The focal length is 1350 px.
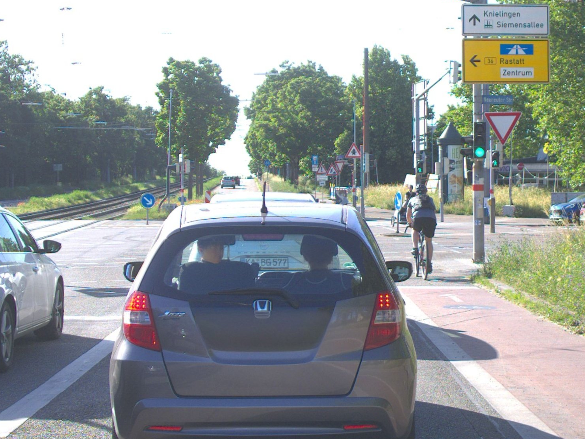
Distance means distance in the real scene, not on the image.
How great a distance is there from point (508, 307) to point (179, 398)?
40.6 feet

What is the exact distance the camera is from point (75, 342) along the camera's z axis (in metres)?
14.5

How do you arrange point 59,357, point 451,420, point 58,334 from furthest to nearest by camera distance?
point 58,334 → point 59,357 → point 451,420

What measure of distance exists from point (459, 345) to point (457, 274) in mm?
11884

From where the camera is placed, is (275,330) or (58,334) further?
(58,334)

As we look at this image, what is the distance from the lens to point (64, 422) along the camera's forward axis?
363 inches

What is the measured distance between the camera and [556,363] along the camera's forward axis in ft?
42.0

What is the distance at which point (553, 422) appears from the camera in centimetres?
937

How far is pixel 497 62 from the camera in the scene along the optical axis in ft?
97.5

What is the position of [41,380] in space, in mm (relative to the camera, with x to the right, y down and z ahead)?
(-2118, 1343, 11432)

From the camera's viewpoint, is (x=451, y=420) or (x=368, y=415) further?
(x=451, y=420)

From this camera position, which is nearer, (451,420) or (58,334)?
(451,420)

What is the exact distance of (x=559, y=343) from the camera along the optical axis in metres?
14.5

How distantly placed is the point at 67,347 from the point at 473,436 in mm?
6166

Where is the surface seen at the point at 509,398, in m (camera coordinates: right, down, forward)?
(1.70, 1.39, 10.53)

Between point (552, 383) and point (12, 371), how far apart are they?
4.61m

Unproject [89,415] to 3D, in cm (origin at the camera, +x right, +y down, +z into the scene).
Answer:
(-144, 138, 959)

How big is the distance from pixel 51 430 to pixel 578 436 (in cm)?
349

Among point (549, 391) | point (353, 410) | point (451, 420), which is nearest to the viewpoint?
point (353, 410)

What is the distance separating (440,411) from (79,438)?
2725mm

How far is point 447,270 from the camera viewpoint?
2770 centimetres

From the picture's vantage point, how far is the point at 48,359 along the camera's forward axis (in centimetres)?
1289

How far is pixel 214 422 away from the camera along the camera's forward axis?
691cm
